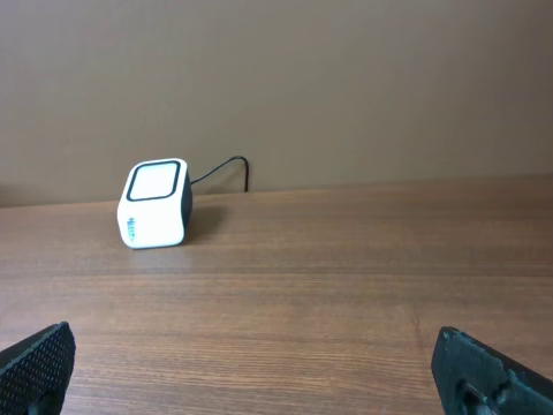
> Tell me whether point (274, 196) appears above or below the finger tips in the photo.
above
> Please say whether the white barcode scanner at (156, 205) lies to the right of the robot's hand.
nope
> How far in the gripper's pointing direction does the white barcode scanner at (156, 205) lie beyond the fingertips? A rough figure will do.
38 centimetres
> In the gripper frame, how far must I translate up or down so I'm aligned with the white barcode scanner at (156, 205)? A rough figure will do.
down: 13 centimetres
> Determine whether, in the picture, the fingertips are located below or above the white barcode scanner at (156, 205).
below
